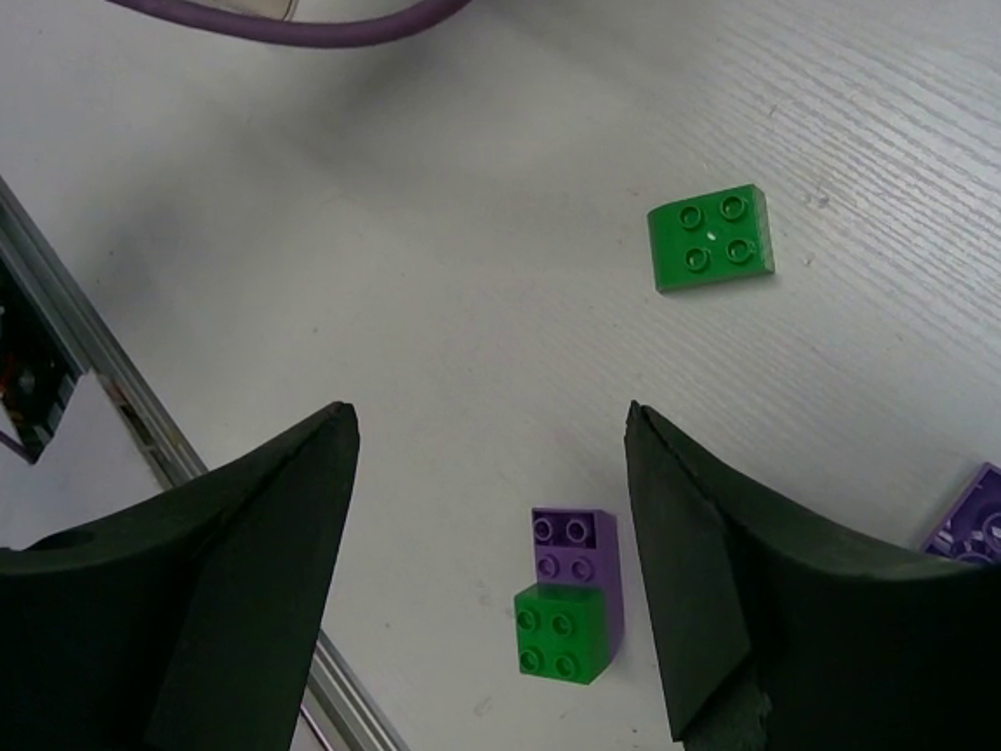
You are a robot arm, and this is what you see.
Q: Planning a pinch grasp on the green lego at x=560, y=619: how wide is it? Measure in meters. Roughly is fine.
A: 0.04 meters
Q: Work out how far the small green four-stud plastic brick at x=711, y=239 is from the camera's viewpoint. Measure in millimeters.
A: 253 millimeters
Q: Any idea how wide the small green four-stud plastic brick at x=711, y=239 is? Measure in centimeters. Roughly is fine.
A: 4 centimeters
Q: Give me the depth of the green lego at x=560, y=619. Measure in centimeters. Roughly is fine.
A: 27 centimeters
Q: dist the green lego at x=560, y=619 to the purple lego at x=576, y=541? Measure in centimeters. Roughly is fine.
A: 3 centimeters
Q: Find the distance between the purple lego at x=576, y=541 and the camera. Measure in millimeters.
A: 282 millimeters
